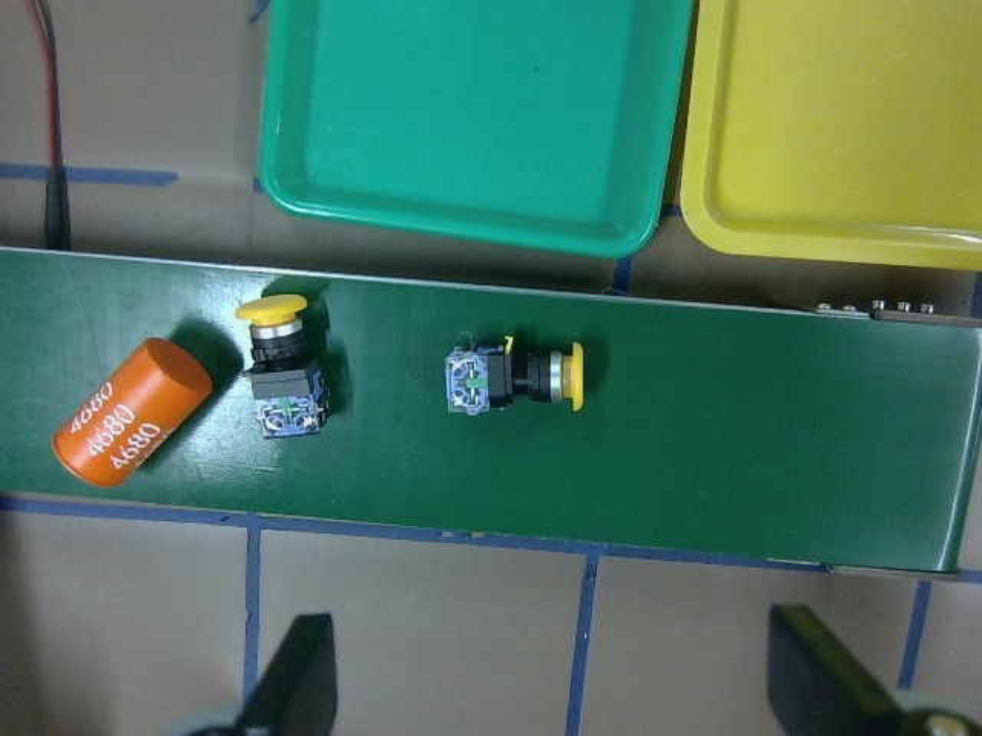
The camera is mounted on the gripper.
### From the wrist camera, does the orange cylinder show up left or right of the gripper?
left

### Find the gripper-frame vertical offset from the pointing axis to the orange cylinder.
up 2.3 centimeters

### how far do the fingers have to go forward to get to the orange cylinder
23.7 centimeters

